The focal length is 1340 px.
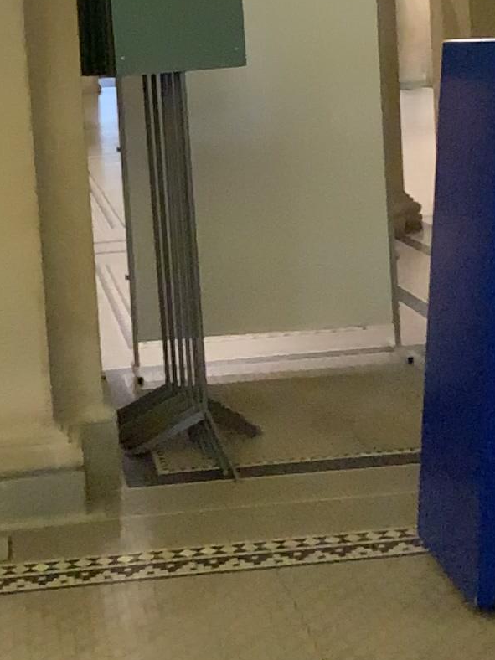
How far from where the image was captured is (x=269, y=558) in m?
3.99

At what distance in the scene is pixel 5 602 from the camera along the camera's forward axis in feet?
12.3

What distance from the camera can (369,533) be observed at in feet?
13.6

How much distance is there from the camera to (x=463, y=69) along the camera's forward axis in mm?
3326

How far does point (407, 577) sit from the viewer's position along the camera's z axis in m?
3.84

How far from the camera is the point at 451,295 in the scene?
358cm

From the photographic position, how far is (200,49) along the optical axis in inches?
185

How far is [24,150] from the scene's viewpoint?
4355mm

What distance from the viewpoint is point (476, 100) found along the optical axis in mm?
3343
